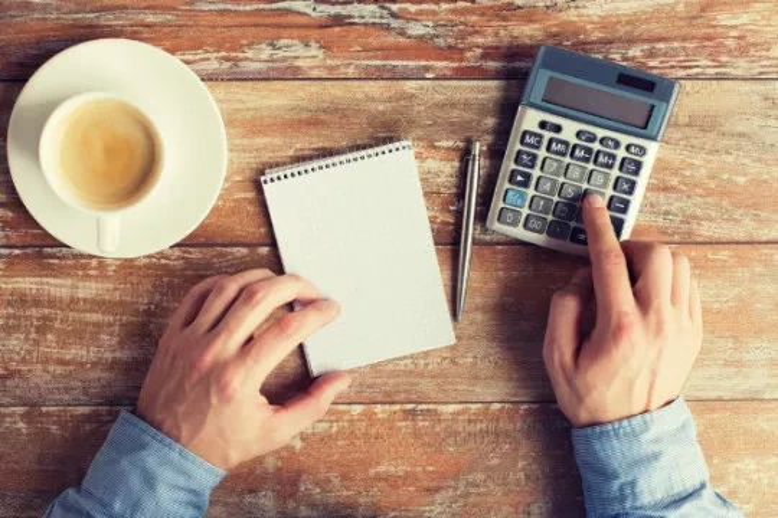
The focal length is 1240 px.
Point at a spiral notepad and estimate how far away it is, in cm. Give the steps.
Pixel: (363, 253)
Endpoints: (332, 158), (395, 354)
Span in the image = √((395 − 332)² + (354 − 158)²) = 206 px
Real span ≈ 15.3 cm
Depth = focal length × real span / span in the image = 1240 × 15.3 / 206 = 92.1 cm
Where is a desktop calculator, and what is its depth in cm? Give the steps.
Pixel: (579, 147)
Endpoints: (523, 239), (627, 68)
Span in the image = √((627 − 523)² + (239 − 68)²) = 200 px
Real span ≈ 14.4 cm
Depth = focal length × real span / span in the image = 1240 × 14.4 / 200 = 89.3 cm
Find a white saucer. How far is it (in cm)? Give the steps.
Pixel: (172, 120)
Endpoints: (36, 74), (212, 206)
Span in the image = √((212 − 36)² + (206 − 74)²) = 220 px
Real span ≈ 15.6 cm
Depth = focal length × real span / span in the image = 1240 × 15.6 / 220 = 87.9 cm
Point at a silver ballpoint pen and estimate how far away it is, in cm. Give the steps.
Pixel: (467, 226)
Endpoints: (457, 321), (476, 143)
Span in the image = √((476 − 457)² + (321 − 143)²) = 179 px
Real span ≈ 13.2 cm
Depth = focal length × real span / span in the image = 1240 × 13.2 / 179 = 91.4 cm
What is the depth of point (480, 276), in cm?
93.1
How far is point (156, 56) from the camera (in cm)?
87.3
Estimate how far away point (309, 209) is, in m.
0.917
